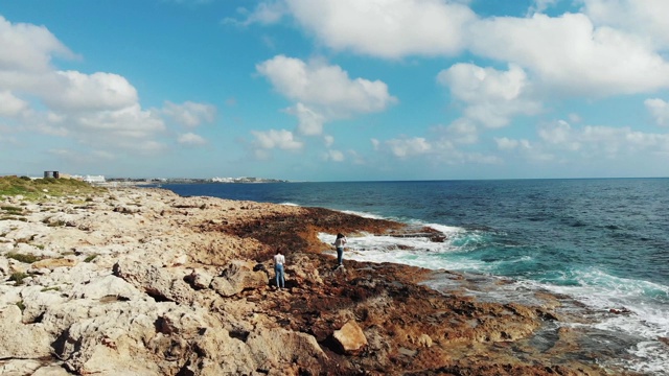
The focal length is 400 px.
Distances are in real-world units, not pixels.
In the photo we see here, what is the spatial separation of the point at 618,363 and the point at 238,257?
686 inches

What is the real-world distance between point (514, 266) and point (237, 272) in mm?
17554

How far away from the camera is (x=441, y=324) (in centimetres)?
1390

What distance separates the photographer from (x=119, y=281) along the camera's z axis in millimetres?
12031

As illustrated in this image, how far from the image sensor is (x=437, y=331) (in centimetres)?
1323

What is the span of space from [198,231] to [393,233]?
1764 centimetres

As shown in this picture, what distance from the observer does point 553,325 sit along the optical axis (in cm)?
1469

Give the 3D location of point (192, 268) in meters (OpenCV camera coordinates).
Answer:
(-6.25, 3.57, 17.53)

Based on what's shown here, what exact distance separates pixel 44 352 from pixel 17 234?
13.6 m

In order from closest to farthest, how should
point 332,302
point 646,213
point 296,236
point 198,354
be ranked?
point 198,354, point 332,302, point 296,236, point 646,213

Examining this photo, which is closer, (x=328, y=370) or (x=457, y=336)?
(x=328, y=370)

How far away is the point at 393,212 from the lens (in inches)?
2375

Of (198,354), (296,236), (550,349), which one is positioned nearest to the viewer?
(198,354)

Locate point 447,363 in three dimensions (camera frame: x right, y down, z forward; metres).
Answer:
(3.18, 4.93, 11.13)

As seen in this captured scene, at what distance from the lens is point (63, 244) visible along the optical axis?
61.0ft

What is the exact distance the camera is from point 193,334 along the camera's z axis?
31.2 ft

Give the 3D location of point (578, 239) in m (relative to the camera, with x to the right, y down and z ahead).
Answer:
(21.42, 4.54, 34.88)

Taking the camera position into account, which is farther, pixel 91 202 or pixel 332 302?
pixel 91 202

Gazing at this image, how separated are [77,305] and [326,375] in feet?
21.9

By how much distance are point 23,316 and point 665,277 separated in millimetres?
29064

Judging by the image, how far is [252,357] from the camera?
30.6 ft

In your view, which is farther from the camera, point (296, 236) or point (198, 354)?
point (296, 236)

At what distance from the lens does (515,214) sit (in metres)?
56.2
